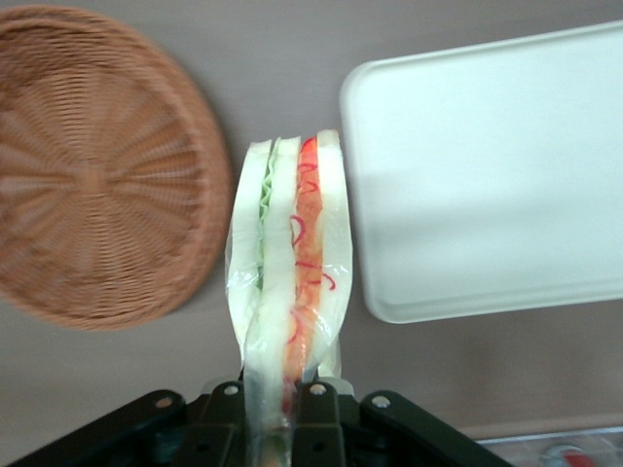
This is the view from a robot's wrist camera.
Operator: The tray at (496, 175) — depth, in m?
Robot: The depth of the tray at (496, 175) is 0.376 metres.
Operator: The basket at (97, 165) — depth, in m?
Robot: The depth of the basket at (97, 165) is 0.381 metres.
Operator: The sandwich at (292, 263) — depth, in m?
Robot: The depth of the sandwich at (292, 263) is 0.146 metres.
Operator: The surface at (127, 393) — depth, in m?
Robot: The depth of the surface at (127, 393) is 0.455 metres.
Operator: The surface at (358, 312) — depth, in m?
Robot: The depth of the surface at (358, 312) is 0.417 metres.
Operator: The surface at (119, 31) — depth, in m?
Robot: The depth of the surface at (119, 31) is 0.309 metres.
